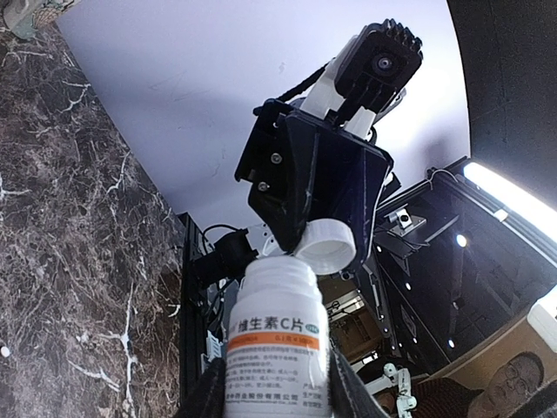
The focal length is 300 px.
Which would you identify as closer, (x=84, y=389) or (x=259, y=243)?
(x=84, y=389)

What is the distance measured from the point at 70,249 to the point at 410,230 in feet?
2.919

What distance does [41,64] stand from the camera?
1.135 feet

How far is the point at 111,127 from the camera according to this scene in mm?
547

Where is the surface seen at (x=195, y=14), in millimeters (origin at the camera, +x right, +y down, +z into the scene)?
(-169, -437, 555)

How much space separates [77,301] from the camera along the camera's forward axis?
26.4cm

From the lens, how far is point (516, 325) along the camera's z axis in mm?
1872

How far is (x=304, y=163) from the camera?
6.01 inches

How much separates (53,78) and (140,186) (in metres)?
0.280

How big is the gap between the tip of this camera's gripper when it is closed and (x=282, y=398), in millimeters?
29

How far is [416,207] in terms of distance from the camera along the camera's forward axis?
0.912 m

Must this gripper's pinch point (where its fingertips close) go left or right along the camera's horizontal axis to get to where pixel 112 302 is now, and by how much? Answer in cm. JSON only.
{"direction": "left", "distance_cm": 20.0}

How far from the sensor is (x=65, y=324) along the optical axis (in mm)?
232

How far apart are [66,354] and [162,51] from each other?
2.022 ft

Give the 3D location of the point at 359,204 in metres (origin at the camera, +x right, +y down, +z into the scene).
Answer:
(0.047, -0.003, 0.154)

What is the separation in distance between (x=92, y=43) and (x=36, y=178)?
434 mm

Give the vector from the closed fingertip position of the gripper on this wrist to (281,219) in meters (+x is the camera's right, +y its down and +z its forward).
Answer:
(0.003, -0.050, 0.051)

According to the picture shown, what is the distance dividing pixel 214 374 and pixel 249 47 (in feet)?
2.244

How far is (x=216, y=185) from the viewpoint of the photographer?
30.41 inches

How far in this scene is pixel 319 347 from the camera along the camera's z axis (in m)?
0.079

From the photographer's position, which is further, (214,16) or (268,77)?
(268,77)

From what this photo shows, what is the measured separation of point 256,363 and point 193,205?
2.447 ft

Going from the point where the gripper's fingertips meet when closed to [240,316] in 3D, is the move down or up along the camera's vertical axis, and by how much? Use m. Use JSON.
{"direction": "up", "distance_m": 0.022}

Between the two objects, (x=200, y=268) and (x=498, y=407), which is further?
(x=498, y=407)

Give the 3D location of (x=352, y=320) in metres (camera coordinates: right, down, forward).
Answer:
(1.390, 1.865, 4.729)

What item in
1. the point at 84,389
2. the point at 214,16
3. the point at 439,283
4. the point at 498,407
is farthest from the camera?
the point at 439,283

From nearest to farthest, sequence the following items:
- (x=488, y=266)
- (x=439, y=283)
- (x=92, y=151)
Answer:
(x=92, y=151)
(x=488, y=266)
(x=439, y=283)
